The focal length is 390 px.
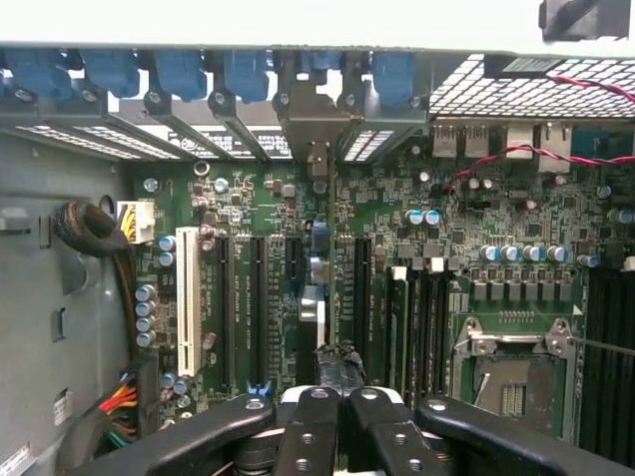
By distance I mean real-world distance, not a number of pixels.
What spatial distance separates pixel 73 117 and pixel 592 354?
293mm

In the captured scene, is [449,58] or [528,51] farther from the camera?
[449,58]

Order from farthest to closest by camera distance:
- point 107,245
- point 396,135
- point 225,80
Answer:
point 107,245 > point 396,135 > point 225,80

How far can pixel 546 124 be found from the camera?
0.663 feet

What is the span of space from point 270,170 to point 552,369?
0.212 m

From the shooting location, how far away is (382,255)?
236 millimetres

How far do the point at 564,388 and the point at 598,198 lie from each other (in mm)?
119

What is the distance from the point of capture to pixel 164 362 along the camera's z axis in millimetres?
234

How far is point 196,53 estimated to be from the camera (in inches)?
4.37

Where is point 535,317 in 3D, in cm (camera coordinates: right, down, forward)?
(13.4, 4.9, 23.8)

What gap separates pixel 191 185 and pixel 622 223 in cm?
26.0

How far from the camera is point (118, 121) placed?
135 millimetres

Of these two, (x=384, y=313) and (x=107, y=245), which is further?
(x=384, y=313)

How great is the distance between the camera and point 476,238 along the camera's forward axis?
0.236 metres

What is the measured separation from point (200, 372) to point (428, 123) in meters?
0.196

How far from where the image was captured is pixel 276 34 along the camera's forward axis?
82mm

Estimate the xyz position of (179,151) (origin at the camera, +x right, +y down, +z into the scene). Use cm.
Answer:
(-7.1, -4.4, 20.1)

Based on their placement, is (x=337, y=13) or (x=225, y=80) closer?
(x=337, y=13)

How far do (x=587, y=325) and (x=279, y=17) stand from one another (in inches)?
10.05

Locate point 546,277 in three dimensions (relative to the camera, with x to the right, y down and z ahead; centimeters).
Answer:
(14.0, 2.4, 23.7)

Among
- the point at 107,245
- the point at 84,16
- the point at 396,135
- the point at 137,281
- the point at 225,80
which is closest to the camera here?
the point at 84,16

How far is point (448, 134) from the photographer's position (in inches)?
8.56

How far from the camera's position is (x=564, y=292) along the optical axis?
0.233 meters
